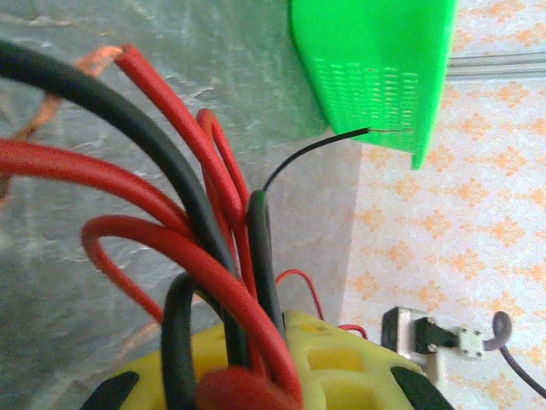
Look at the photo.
<question>Does the spot at pixel (299, 106) lie farther from the camera than the spot at pixel (438, 216)?</question>
<answer>No</answer>
<question>Let me know the depth of the spot at pixel (183, 340). [meters]</question>
<answer>0.053</answer>
<question>Which is more close to camera, the spot at pixel (326, 162) or the spot at pixel (23, 185)?</question>
<answer>spot at pixel (23, 185)</answer>
<question>Please estimate how far the spot at pixel (183, 340) lies from the spot at pixel (377, 336). [meters]</question>
<answer>0.696</answer>
<question>Checking: how far is the spot at pixel (448, 128) from my camera right now? [meters]</question>
<answer>0.707</answer>
<question>Could you estimate how far the spot at pixel (377, 336) is from the camera? [meters]</question>
<answer>0.665</answer>
